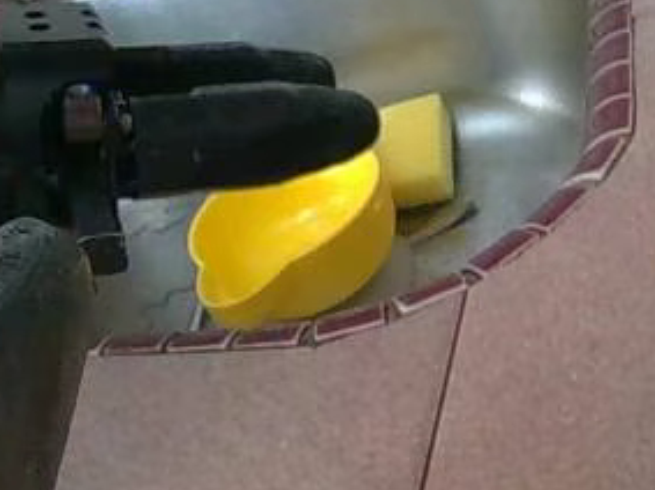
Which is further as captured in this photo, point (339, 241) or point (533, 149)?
point (533, 149)

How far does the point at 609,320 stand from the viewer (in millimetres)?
202

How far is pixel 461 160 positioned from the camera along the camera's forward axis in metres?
0.539

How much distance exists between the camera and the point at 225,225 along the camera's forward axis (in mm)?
497

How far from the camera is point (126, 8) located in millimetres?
567

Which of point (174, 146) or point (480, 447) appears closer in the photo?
point (480, 447)

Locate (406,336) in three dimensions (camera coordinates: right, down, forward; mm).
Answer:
(18, 21, 220)

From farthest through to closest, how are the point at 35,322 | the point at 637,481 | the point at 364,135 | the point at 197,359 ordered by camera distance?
the point at 364,135 → the point at 197,359 → the point at 637,481 → the point at 35,322

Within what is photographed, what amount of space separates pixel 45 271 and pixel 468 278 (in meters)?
0.154

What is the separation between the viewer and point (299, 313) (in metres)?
0.451

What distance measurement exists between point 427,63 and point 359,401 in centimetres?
35.9

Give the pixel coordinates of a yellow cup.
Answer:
(288, 241)

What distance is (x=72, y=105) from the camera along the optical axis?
0.747ft

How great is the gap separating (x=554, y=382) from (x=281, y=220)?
32.3 cm

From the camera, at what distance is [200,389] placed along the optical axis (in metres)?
0.229

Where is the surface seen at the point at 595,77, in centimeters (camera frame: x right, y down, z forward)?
(8.2, -5.2, 28.5)

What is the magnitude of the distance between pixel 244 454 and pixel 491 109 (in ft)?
1.205

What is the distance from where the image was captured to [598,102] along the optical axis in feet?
0.893
